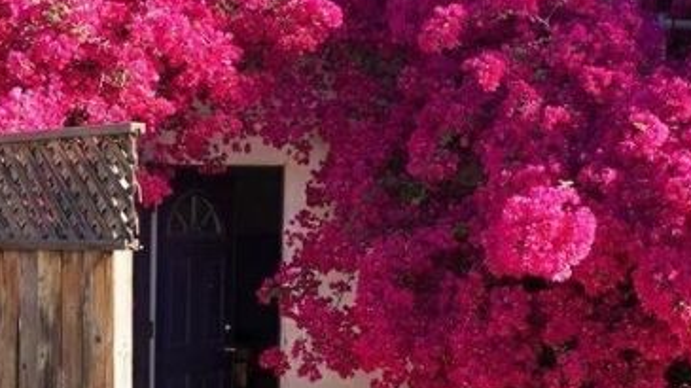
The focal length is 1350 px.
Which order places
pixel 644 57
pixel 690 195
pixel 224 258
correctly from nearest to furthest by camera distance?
pixel 690 195, pixel 644 57, pixel 224 258

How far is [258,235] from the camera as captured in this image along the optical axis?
11096 millimetres

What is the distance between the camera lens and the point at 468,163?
22.7 ft

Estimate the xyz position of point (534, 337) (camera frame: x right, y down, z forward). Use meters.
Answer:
(0.85, 0.65, 6.13)

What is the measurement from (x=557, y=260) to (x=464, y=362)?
0.75 m

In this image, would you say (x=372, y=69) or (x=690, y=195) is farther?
(x=372, y=69)

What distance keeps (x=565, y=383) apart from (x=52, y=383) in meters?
2.29

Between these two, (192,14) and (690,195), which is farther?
(192,14)

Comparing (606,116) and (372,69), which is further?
(372,69)

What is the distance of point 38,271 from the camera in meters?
5.09

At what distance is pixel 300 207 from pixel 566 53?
82.4 inches

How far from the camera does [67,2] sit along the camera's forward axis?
6.87 meters

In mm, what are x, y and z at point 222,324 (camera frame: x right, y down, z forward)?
(-797, 846, 8729)

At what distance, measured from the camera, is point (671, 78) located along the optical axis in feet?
21.1

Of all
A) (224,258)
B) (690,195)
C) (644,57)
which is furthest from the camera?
(224,258)

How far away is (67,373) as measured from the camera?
16.0ft

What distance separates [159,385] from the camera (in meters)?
8.33

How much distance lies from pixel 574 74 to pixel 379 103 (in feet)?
4.53

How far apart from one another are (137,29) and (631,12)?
2.52m

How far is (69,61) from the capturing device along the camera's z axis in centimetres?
684

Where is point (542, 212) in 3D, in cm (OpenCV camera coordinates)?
(81, 8, 561)

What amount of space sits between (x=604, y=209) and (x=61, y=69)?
2.85 metres

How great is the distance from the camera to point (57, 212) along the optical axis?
200 inches
